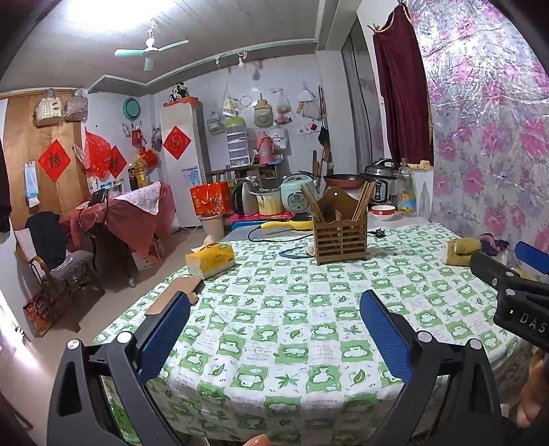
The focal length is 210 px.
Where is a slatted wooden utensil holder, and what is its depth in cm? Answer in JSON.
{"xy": [340, 237], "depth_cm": 53.8}
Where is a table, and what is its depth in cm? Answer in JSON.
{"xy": [309, 329], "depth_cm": 31.8}
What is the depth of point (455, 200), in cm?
63.7
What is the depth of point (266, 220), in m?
1.225
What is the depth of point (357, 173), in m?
2.395
